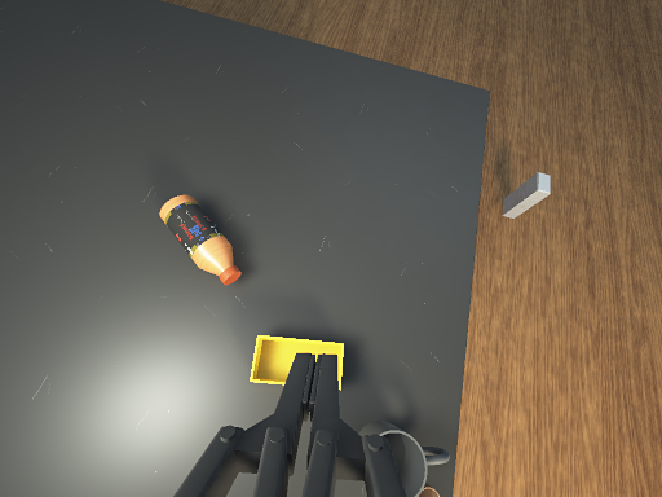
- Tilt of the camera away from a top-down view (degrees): 21
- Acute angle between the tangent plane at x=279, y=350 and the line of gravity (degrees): 90
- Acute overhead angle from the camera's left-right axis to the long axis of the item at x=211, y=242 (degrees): 49
